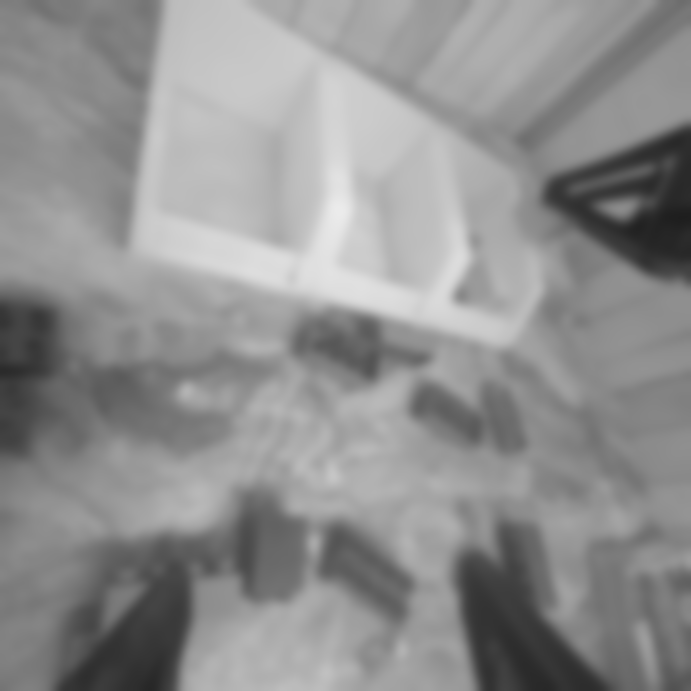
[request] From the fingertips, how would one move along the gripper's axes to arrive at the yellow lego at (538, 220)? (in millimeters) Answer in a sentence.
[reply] 169 mm right, 41 mm up and 251 mm forward to get there.
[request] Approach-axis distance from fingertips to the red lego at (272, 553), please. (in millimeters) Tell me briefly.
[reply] Approximately 88 mm.
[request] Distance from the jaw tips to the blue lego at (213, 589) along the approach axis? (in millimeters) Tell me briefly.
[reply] Something like 66 mm.
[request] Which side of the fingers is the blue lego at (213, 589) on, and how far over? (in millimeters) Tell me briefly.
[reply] About 56 mm left.
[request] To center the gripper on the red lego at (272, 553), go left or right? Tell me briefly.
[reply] Going by the photo, left.
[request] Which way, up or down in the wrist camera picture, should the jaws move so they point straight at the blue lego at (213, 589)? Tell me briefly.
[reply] Should be down.
